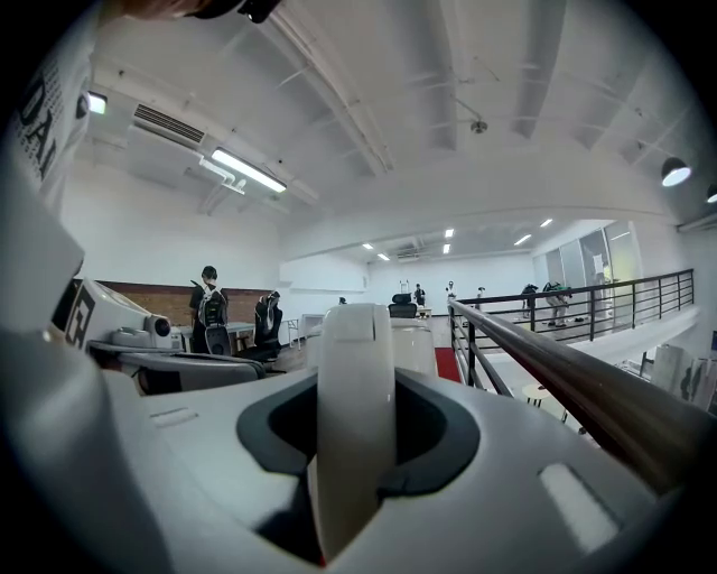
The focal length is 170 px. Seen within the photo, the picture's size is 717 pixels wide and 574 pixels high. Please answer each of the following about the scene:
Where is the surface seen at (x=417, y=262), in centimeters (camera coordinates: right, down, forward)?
(199.9, -80.2, 572.9)

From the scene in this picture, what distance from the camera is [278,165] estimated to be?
2142 mm

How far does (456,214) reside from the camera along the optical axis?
214.2cm

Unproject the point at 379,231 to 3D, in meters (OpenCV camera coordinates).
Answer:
(0.302, -0.875, 2.640)

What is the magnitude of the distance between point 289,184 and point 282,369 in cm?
300.1

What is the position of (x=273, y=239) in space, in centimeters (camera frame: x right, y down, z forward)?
(-197.6, -105.8, 353.4)

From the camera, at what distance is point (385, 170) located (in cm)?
251.4

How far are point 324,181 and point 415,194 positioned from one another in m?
1.615

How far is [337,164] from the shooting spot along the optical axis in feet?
7.825

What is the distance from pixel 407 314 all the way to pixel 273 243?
3223 millimetres

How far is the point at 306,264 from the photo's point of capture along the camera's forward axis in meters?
4.338

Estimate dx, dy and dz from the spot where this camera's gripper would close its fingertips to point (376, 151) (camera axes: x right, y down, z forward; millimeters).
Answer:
(250, -2029, 1997)

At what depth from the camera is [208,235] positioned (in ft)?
7.571

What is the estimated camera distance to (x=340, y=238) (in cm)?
295.5

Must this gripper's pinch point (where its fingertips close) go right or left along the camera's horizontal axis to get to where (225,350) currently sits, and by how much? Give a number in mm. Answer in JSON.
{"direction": "left", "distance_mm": 1584}

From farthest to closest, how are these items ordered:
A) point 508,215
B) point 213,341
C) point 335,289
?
point 335,289 > point 508,215 > point 213,341

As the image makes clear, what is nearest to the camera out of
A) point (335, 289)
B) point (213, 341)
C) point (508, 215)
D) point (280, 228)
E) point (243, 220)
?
point (213, 341)

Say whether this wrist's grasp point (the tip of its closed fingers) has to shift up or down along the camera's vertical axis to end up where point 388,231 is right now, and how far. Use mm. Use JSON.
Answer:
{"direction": "up", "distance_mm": 910}

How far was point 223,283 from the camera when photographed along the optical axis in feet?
8.392

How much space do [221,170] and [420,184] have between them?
2.782 metres

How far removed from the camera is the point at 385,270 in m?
5.823

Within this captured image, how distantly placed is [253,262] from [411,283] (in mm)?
4804

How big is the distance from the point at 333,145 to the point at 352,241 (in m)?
1.541

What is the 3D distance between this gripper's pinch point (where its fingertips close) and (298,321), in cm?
425.4

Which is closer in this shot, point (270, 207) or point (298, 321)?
point (270, 207)

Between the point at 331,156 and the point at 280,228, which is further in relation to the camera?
the point at 280,228

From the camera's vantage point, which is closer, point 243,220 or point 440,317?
point 243,220
